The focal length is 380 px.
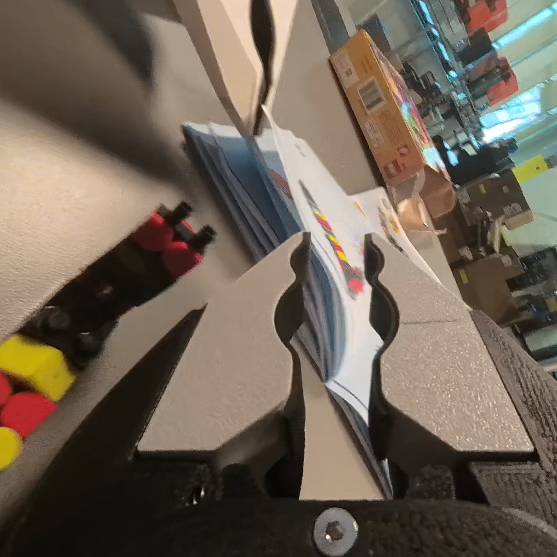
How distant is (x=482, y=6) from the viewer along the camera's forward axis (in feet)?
10.223

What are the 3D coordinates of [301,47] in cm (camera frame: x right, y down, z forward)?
(2.4, -20.9, 33.6)

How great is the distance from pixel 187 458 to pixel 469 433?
4.9 cm

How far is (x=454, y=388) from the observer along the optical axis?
2.76 inches

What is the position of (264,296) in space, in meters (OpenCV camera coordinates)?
(-0.002, 0.005, 0.102)

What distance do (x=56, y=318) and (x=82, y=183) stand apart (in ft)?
0.172

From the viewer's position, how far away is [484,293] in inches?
96.17

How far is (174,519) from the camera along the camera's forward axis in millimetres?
55

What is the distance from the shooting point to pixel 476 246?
2488mm

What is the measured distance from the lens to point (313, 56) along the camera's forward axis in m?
0.355

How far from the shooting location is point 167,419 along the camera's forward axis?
7.4cm

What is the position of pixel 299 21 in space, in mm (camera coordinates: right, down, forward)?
(24, -249, 359)

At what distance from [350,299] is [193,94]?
0.418 feet

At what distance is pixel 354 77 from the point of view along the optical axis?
373 millimetres

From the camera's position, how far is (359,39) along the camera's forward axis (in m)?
0.367
